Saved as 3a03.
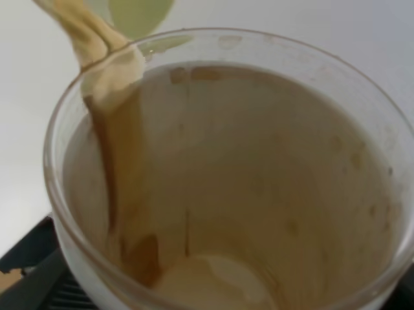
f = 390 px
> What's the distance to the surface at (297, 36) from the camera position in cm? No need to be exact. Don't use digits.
Thirty-six centimetres.
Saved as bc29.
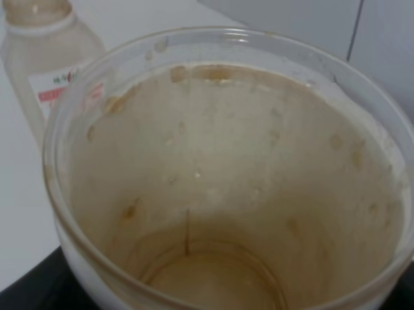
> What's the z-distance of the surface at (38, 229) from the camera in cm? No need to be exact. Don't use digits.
Twenty-eight centimetres.
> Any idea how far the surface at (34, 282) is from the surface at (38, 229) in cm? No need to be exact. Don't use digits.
Twenty-one centimetres.
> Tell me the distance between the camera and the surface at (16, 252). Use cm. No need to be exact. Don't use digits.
Twenty-seven centimetres.
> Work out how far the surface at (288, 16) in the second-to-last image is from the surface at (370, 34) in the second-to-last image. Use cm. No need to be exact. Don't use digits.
Seven centimetres.
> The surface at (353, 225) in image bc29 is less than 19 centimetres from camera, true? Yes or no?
Yes.
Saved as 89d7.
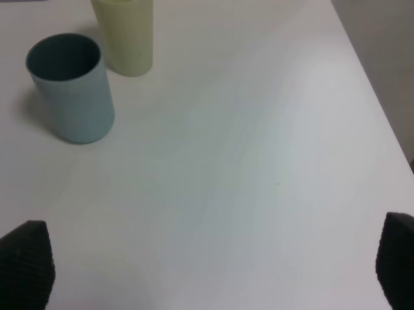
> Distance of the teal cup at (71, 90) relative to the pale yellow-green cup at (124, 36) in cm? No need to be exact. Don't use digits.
Eleven centimetres.
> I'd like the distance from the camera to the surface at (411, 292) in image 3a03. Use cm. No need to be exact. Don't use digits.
Nine centimetres.
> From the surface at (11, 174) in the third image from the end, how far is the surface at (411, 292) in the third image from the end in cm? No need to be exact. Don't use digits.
Twenty-nine centimetres.
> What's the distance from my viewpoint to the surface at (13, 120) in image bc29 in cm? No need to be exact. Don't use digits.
Thirty-seven centimetres.
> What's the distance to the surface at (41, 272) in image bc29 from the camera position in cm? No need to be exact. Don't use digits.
Nine centimetres.
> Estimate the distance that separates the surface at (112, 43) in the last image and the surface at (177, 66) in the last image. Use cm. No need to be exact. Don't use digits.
Nine centimetres.
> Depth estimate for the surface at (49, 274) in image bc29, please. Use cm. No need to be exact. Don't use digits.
Nine centimetres.
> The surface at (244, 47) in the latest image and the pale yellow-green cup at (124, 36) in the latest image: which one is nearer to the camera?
The pale yellow-green cup at (124, 36) in the latest image.
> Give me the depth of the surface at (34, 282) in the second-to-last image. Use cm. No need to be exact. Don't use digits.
Nine centimetres.
